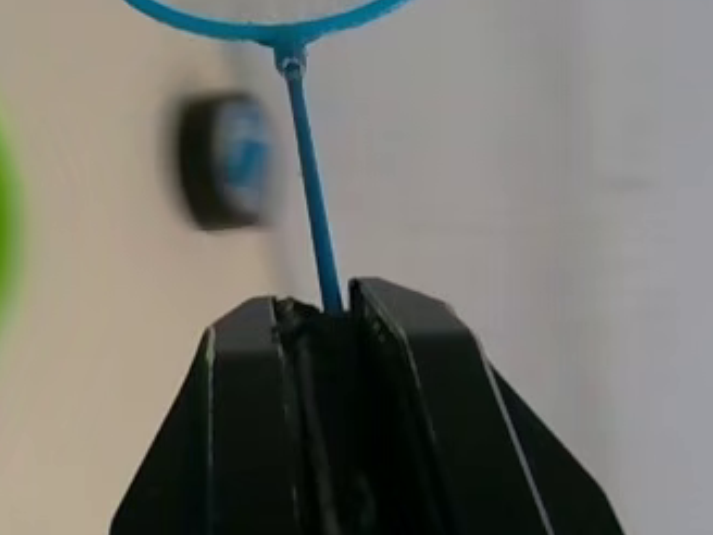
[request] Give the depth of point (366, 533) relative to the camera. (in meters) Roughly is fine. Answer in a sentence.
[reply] The distance from the camera to point (366, 533) is 0.07 meters.
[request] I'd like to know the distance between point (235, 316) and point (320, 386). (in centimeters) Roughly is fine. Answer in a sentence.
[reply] From point (235, 316) to point (320, 386) it is 1 centimeter.
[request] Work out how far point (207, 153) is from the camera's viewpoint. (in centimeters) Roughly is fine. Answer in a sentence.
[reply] Point (207, 153) sits 55 centimeters from the camera.
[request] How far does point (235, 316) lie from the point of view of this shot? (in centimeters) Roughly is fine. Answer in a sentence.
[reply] Along the camera's viewing axis, point (235, 316) is 8 centimeters out.
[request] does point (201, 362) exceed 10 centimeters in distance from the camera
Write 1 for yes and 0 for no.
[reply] 0
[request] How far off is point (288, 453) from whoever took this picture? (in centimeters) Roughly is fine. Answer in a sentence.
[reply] The distance from the camera to point (288, 453) is 6 centimeters.
